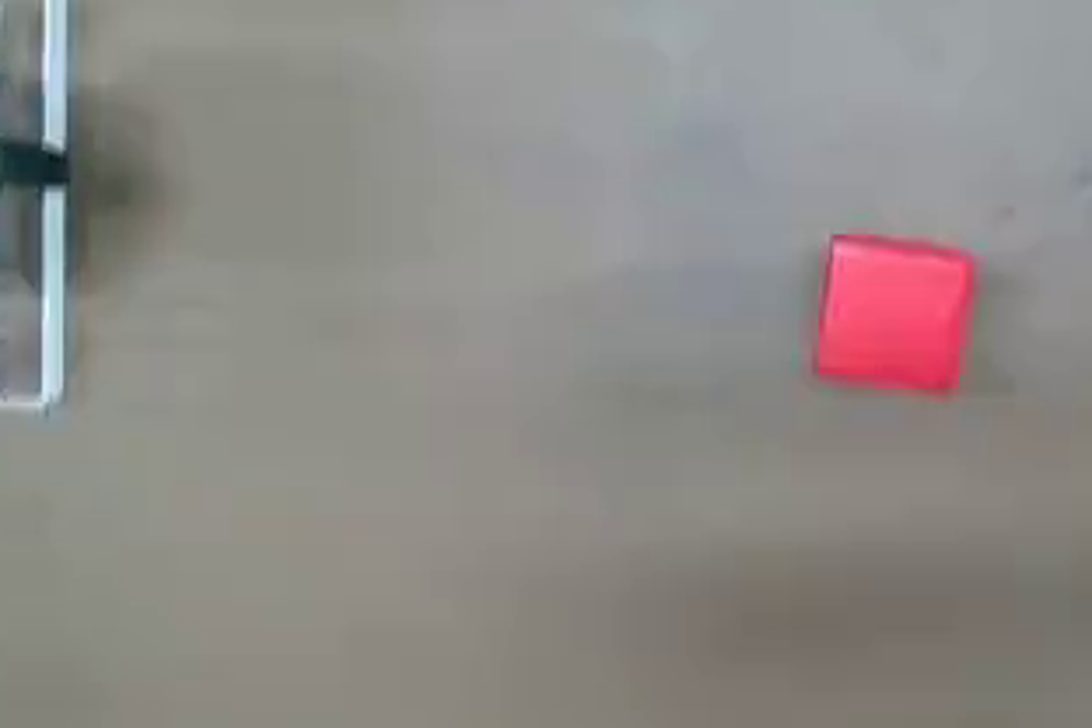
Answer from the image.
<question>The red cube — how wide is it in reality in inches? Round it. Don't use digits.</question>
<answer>two inches</answer>
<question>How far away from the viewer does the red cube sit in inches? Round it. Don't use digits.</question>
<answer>nineteen inches</answer>
